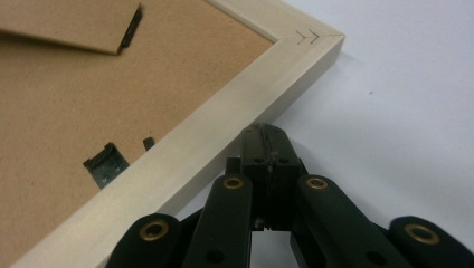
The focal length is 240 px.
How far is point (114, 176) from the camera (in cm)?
10.5
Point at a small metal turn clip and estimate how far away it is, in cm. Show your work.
Position in the image: (105, 164)
Edges: (92, 176), (120, 154)
Size in pixels = √((120 − 92)² + (176 − 154)²) = 36 px
Real size ≈ 1.6 cm
Distance from the camera = focal length × real size / size in pixels = 240 × 1.6 / 36 = 10.7 cm
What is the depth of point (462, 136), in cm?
11.2
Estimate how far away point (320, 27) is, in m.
0.128
